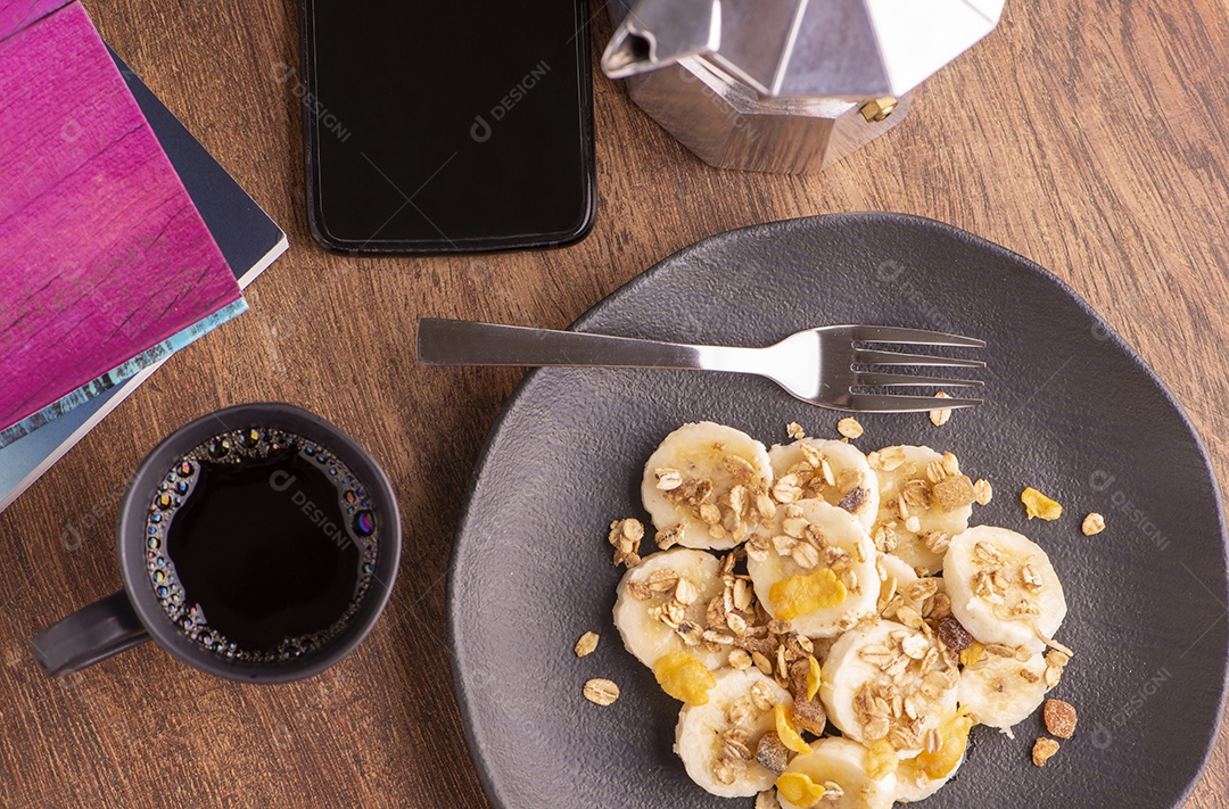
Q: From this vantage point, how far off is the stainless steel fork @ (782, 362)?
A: 16.0 in
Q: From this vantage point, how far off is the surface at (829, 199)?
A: 16.9 in
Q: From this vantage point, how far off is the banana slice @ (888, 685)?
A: 15.3 in
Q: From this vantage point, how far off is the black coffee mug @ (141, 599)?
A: 14.1 in
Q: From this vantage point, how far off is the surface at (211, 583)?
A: 15.0 in
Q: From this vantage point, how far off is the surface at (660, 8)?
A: 13.5 in
